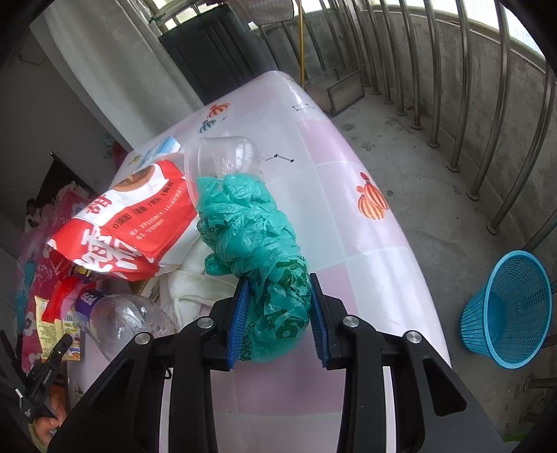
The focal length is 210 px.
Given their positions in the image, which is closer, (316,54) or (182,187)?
(182,187)

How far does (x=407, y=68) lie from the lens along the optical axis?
0.62m

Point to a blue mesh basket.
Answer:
[508,310]

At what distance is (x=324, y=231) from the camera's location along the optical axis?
0.536 feet

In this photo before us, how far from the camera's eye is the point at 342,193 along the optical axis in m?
0.17

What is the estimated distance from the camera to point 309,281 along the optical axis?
0.11 m

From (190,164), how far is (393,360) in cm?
17.8

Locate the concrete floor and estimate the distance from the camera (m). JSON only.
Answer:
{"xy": [435, 195], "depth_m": 0.608}

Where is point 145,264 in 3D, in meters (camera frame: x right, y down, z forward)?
(-0.090, 0.024, 0.126)

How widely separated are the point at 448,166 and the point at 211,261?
3.032 feet

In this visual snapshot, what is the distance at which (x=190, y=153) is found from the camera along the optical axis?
157 mm

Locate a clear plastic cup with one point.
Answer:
(223, 160)

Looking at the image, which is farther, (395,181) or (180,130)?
(395,181)

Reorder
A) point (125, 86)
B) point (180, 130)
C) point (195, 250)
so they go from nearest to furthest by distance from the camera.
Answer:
point (195, 250) → point (180, 130) → point (125, 86)

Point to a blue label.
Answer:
(87, 302)

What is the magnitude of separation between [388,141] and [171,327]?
3.327 ft

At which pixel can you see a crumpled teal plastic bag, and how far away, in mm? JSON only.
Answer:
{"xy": [258, 244], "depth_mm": 109}

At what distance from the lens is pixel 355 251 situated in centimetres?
14.5

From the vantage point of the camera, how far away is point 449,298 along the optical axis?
441 millimetres

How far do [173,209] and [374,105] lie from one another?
49.99 inches

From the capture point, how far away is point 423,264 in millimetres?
526

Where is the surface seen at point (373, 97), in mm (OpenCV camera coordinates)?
(600, -822, 1047)
